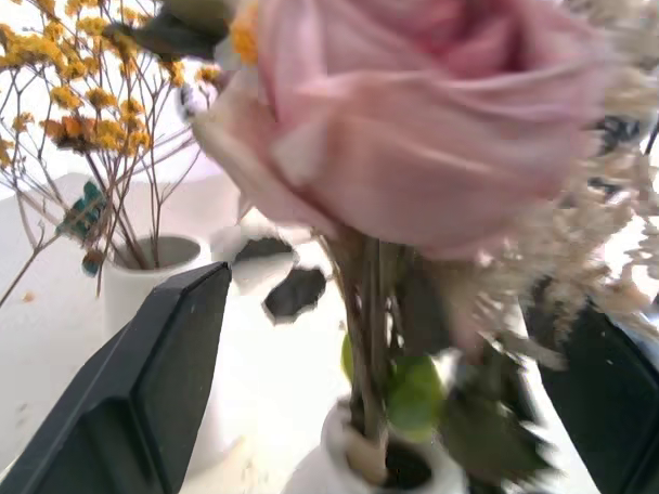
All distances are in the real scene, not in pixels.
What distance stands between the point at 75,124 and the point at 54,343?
25.4 cm

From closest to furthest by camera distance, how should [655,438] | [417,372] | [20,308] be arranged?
[655,438], [417,372], [20,308]

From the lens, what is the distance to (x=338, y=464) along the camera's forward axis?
14.2 centimetres

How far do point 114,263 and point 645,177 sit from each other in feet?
0.81

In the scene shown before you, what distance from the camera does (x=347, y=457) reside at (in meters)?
0.14

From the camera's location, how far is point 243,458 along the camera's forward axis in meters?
0.28

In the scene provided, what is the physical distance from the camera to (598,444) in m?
0.07

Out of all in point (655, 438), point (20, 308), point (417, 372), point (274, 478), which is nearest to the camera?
point (655, 438)

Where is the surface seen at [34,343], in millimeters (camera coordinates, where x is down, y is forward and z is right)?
(86, 368, -261)

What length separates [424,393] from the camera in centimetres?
11.9

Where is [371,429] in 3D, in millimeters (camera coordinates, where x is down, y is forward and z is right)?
(59, 135, 13)

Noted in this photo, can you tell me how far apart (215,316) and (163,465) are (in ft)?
0.11

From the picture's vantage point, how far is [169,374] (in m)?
0.07

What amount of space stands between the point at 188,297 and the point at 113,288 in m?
0.18

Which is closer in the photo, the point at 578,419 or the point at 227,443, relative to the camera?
the point at 578,419

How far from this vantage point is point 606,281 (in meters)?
0.07

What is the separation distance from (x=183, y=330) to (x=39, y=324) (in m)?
0.41

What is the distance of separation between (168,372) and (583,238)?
7.5cm

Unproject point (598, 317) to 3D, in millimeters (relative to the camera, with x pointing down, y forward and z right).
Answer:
(12, 74, 47)

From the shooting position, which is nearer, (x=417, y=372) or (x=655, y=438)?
(x=655, y=438)

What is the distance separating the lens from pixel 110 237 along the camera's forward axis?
241 mm

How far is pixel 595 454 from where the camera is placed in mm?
76

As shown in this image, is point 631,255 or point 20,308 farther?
point 20,308
